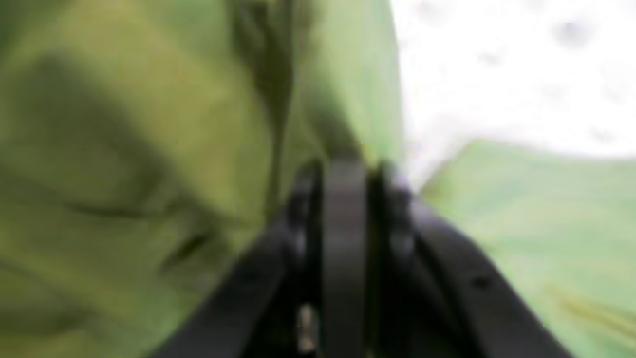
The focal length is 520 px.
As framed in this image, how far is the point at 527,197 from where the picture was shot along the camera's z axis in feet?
0.67

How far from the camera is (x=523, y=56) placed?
0.746ft

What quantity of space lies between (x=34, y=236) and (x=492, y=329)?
16.4cm

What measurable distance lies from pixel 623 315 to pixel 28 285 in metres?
0.22

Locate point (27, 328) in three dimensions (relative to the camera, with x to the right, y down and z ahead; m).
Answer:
(-0.095, 0.050, 0.175)

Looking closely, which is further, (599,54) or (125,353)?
(599,54)

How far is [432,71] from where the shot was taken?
0.22 meters

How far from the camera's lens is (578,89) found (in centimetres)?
22.7

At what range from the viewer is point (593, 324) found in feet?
0.64

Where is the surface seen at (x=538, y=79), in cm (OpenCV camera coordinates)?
(9.7, -4.3, 22.6)

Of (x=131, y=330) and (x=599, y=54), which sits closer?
(x=131, y=330)

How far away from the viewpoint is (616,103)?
8.99 inches

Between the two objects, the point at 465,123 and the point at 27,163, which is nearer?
the point at 27,163

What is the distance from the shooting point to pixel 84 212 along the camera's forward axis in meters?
0.18

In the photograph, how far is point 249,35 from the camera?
0.19 m

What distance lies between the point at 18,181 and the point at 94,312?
0.05 metres

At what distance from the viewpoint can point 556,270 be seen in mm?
197

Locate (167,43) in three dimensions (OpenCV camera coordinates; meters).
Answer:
(-0.051, -0.046, 0.192)

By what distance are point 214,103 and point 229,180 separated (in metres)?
0.03

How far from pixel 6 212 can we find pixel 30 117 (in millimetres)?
33
